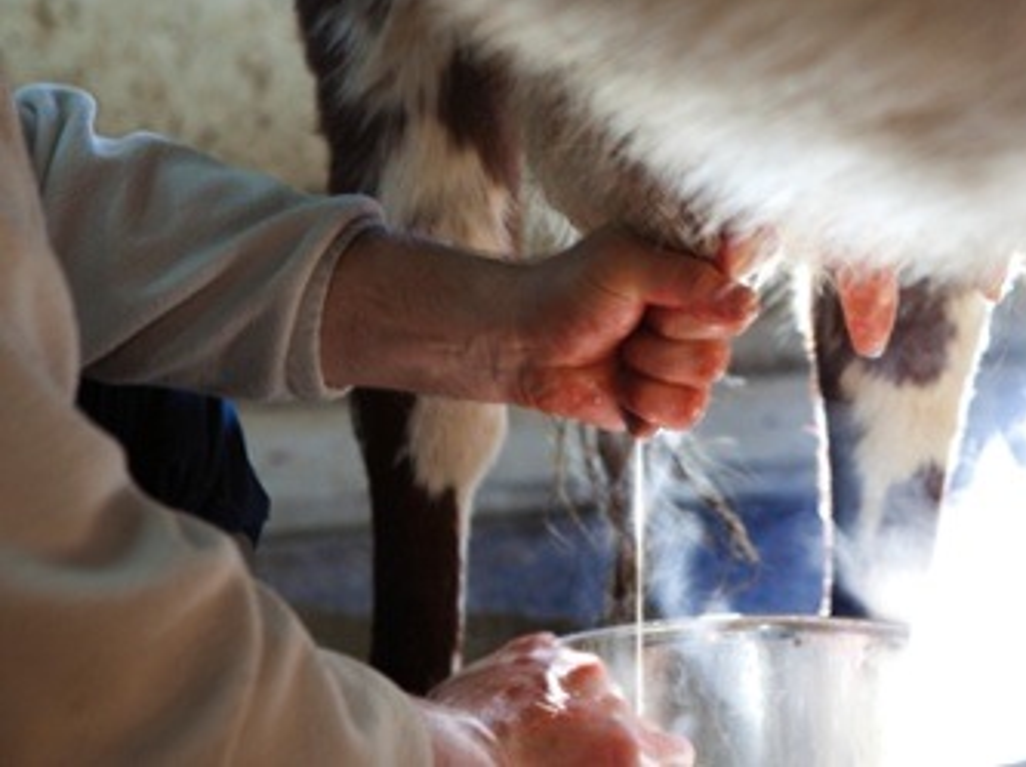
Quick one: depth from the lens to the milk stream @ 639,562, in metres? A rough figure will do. 1.6
